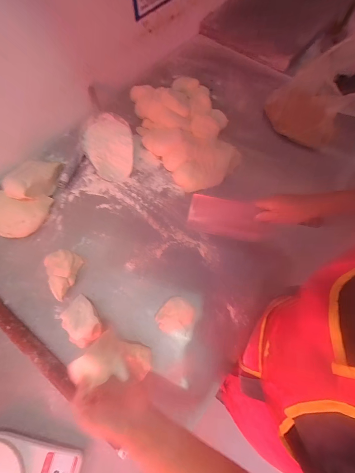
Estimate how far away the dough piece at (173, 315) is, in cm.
48.9
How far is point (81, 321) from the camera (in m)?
0.441
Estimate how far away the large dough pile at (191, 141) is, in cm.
65.9
